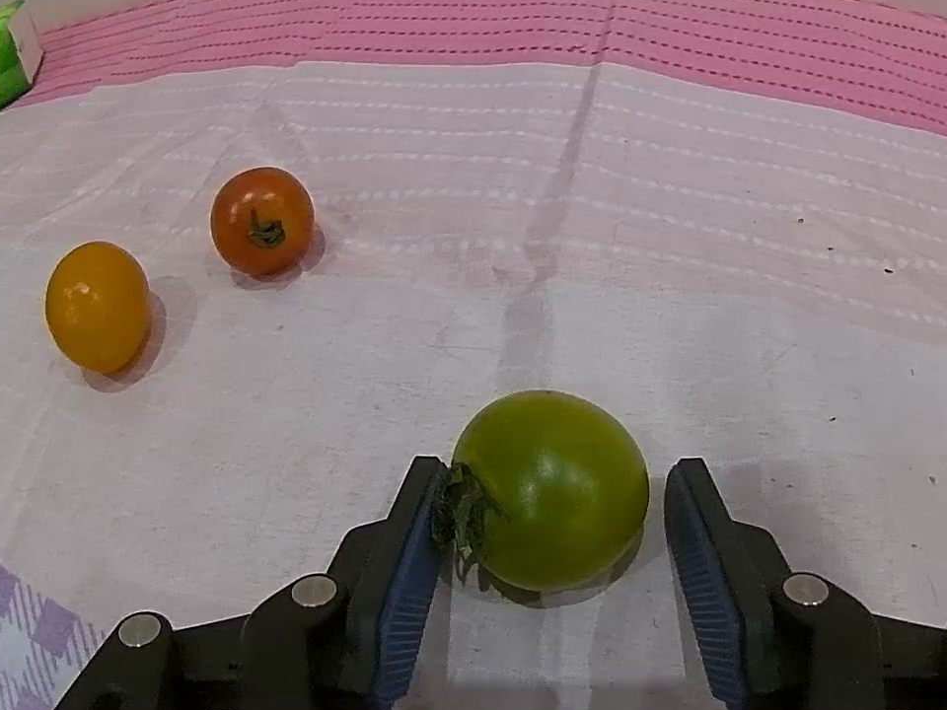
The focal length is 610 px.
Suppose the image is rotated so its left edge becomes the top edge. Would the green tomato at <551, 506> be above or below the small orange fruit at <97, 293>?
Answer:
below
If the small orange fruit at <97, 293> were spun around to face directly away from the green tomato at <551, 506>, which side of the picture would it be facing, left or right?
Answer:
left
